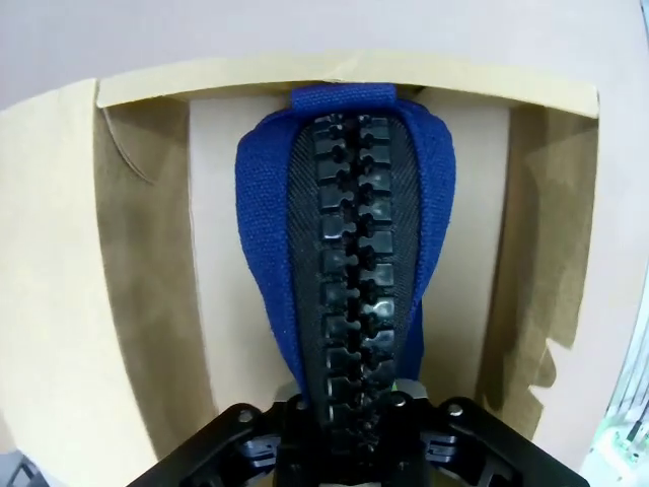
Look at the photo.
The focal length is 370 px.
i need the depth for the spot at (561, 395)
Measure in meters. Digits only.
0.232
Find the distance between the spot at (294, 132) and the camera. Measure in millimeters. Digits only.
91
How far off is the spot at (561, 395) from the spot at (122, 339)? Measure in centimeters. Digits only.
29.8
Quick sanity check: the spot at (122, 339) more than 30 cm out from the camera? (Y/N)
N
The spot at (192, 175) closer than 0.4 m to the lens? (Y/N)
Y
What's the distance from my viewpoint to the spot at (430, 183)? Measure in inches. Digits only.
3.6
